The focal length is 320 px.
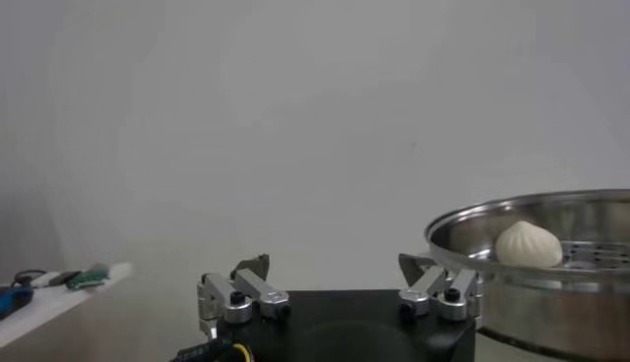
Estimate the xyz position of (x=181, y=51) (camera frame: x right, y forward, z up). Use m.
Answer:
(-0.278, 0.656, 0.270)

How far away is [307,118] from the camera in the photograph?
0.653 meters

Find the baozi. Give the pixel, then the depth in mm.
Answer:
[528,244], 408 mm

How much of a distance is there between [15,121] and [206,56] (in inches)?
17.65

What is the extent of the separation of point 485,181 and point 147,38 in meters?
0.746

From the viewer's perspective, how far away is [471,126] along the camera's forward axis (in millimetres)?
635

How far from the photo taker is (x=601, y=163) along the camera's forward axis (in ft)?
2.052

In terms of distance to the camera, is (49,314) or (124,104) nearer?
(49,314)

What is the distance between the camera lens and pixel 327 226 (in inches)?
26.47

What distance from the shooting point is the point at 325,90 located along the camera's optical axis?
0.645 m

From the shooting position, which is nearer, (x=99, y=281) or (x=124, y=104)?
(x=99, y=281)

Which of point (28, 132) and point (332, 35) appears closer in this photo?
point (332, 35)

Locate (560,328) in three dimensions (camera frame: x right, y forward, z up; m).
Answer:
(0.186, 0.245, -0.110)

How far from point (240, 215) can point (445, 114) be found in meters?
0.464

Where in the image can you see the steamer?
[551, 211]

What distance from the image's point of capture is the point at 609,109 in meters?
0.614

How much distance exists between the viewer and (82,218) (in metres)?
0.706

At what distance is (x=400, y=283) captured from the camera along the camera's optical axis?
2.223ft

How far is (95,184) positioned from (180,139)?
0.218m
